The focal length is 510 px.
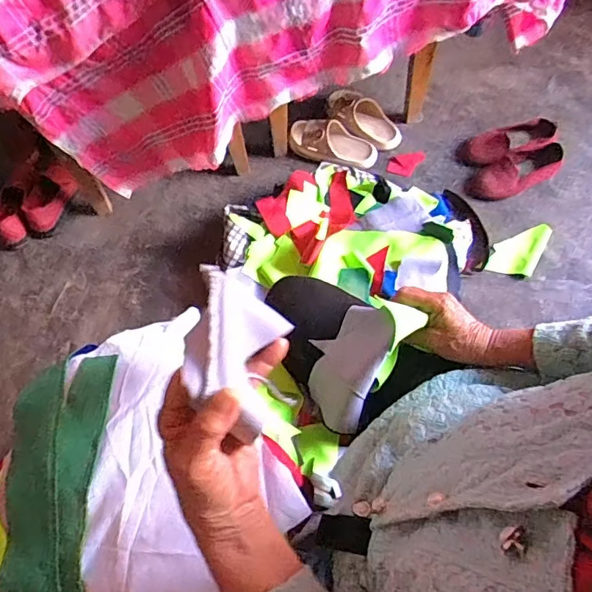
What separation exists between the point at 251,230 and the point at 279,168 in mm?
270

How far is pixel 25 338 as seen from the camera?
42.34 inches

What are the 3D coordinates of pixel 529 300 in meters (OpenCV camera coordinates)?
(0.482, 0.010, 1.048)

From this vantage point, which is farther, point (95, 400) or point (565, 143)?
point (565, 143)

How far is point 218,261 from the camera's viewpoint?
105.4cm

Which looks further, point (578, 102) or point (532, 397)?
point (578, 102)

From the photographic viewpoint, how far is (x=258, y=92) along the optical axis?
933mm

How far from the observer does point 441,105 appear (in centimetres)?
130.3

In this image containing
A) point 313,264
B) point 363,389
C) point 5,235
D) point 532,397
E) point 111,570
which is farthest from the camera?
point 5,235

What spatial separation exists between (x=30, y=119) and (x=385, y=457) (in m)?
0.87

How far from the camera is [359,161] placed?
122.7 cm

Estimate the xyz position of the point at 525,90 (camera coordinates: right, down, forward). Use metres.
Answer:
(0.588, -0.526, 1.301)

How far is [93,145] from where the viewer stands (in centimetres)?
102.0

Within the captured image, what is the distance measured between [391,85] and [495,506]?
1.22 m

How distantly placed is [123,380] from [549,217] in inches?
38.66

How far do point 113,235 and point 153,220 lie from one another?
10.1 cm

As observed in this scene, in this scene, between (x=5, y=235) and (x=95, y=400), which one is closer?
(x=95, y=400)

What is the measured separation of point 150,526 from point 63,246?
850 millimetres

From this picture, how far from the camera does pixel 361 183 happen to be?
1115 mm

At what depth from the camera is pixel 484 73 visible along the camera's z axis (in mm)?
1318

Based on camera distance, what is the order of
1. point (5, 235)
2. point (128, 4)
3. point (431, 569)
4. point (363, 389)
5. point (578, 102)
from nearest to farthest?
point (431, 569)
point (363, 389)
point (128, 4)
point (5, 235)
point (578, 102)

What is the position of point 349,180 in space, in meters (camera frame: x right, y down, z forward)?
(0.118, -0.256, 1.125)

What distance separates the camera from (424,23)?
86.8cm
